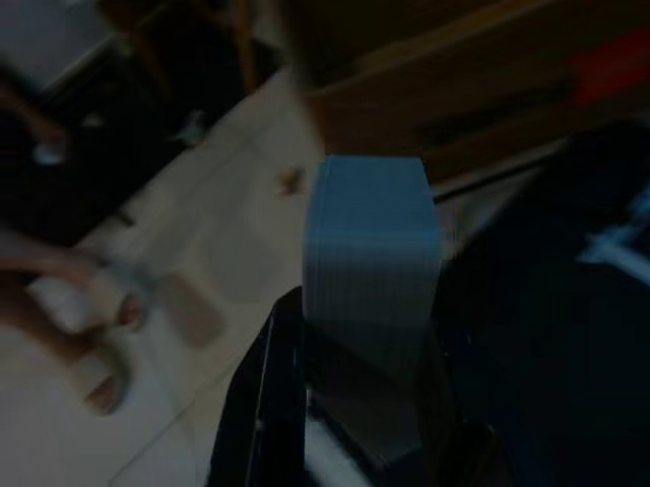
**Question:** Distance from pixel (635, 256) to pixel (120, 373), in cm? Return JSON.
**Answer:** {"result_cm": 112.7}

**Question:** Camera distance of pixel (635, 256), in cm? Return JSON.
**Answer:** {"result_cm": 74.8}

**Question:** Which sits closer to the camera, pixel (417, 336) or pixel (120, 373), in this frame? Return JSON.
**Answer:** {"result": "pixel (417, 336)"}

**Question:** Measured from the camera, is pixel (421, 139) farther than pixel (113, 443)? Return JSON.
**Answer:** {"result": false}

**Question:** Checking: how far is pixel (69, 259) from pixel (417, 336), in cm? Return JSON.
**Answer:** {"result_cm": 97.4}

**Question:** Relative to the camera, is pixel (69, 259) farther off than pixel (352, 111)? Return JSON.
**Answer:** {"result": true}

